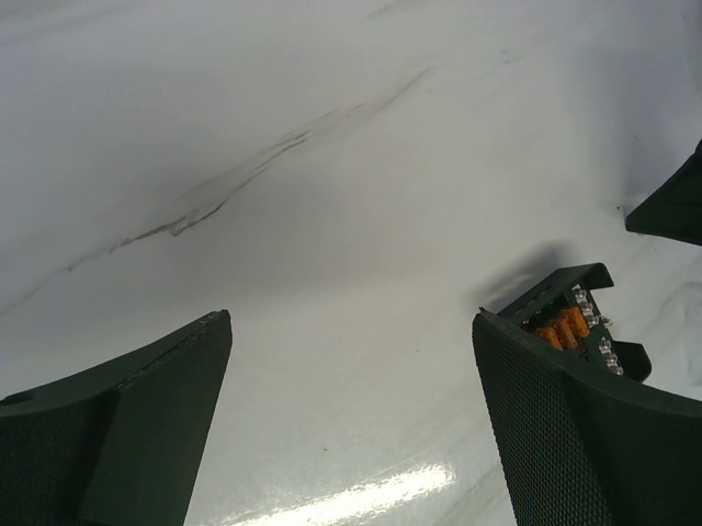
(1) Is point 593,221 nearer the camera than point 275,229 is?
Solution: nope
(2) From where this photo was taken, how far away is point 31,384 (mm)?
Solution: 189 millimeters
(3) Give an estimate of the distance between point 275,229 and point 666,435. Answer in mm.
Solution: 202 millimeters
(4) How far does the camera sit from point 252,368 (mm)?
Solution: 223 millimeters
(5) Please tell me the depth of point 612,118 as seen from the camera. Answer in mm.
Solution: 344 millimeters
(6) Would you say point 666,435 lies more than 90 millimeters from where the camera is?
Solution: nope
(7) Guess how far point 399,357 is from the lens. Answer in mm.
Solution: 252 millimeters
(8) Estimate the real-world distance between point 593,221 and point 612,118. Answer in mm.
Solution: 93 millimeters
